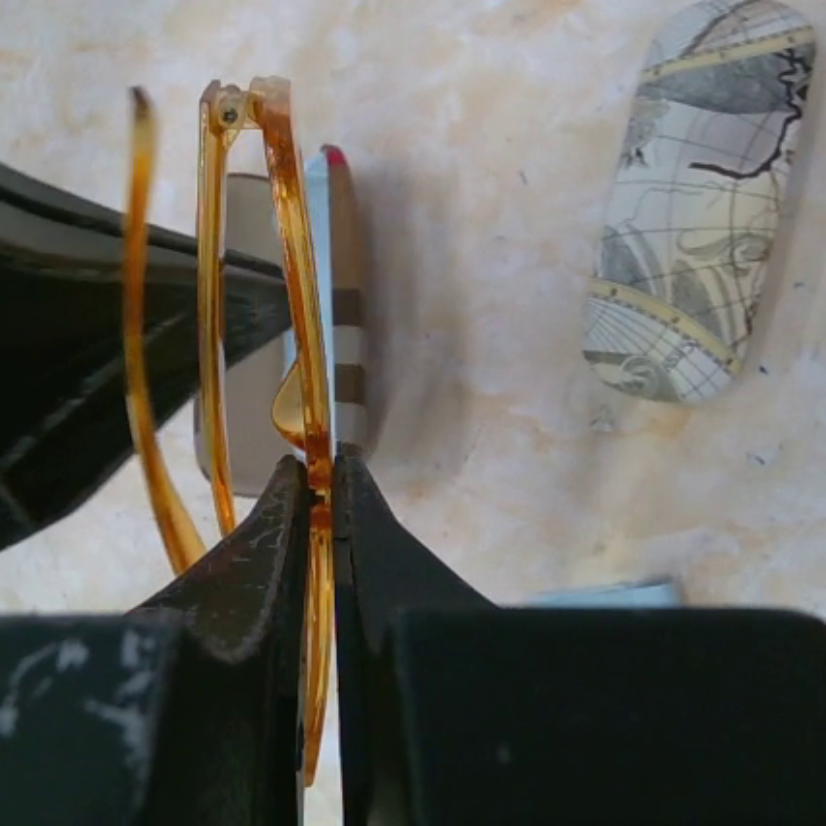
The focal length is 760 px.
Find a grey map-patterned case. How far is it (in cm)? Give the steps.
Location: (708, 147)
Opposite edges: (648, 399), (744, 0)
Size in the image = sqrt((744 - 648)**2 + (399 - 0)**2) = 410 px
Physical size ~ 15.6 cm
Depth = focal length * physical size / size in the image = 760 * 15.6 / 410 = 28.9 cm
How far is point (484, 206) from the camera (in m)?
0.35
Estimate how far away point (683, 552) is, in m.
0.29
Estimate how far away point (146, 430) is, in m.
0.16
